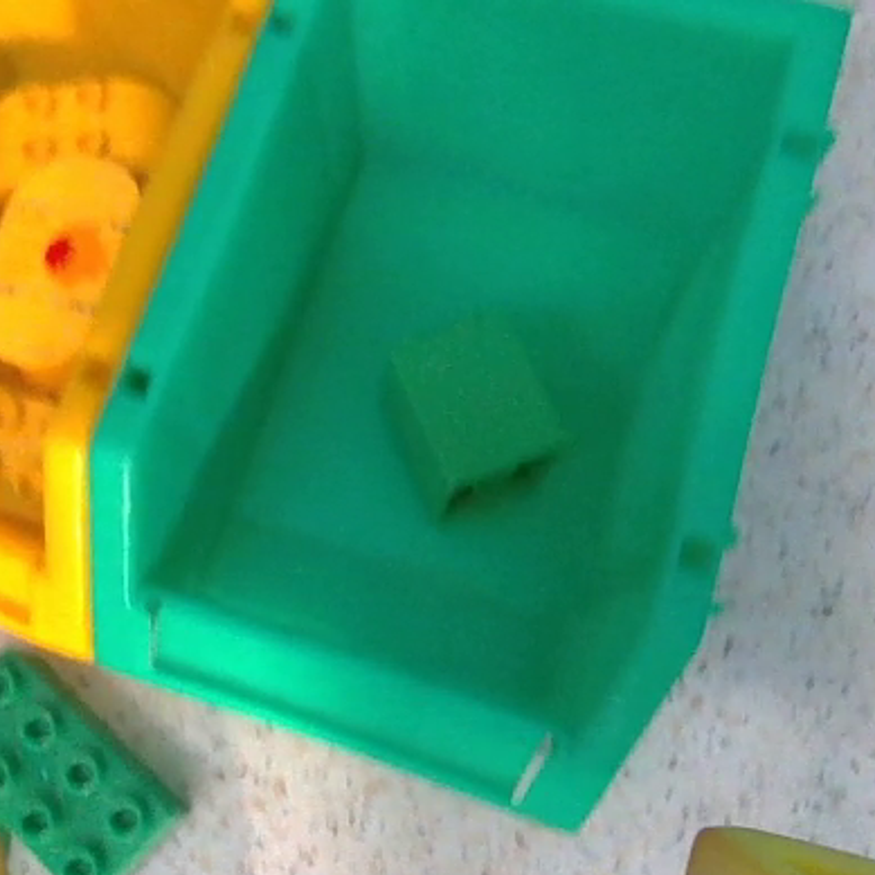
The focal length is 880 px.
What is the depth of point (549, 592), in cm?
23.5
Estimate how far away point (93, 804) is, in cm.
21.9
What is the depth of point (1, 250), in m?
0.24
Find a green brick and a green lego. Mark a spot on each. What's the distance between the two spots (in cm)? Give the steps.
Green brick: at (471, 406), depth ≈ 21.7 cm
Green lego: at (50, 770), depth ≈ 22.2 cm
Difference across the image ≈ 13.9 cm
Depth difference = 22.2 - 21.7 = 0.5 cm
Straight-line distance = √(difference across the image² + depth difference²) = √(13.9² + 0.5²) = 13.9 cm
